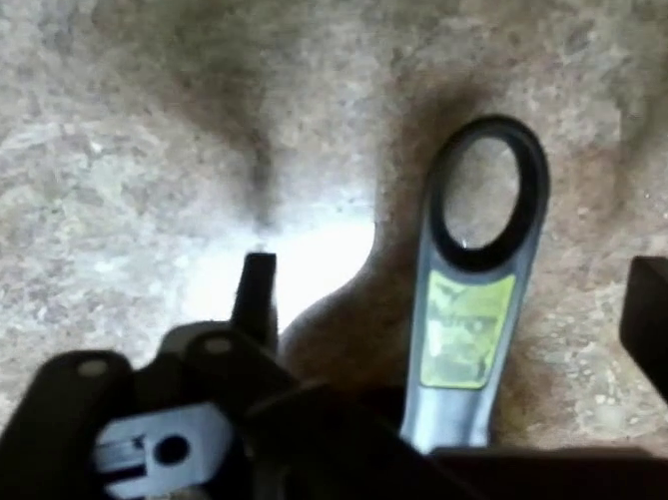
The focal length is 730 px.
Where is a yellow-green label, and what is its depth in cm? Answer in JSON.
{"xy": [464, 304], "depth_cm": 14.2}
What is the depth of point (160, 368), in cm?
12.0
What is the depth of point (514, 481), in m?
0.090
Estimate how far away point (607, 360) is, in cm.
19.6
